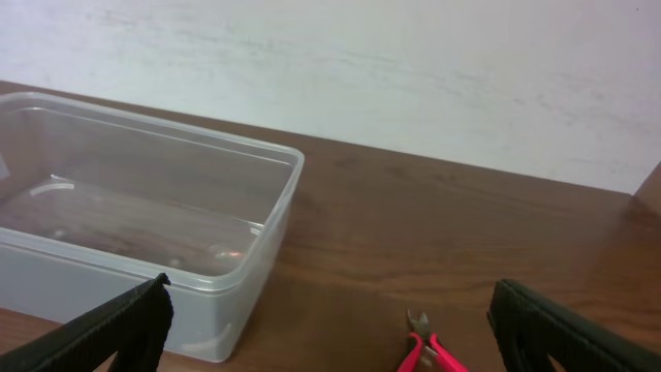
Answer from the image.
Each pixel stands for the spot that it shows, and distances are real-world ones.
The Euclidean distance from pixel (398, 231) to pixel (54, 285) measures 333 mm.
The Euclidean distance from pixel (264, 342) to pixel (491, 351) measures 195 mm.
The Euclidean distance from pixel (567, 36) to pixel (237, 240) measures 550 mm.
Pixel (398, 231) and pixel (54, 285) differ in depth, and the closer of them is pixel (54, 285).
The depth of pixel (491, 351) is 290 mm.
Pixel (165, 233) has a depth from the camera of 350 mm.
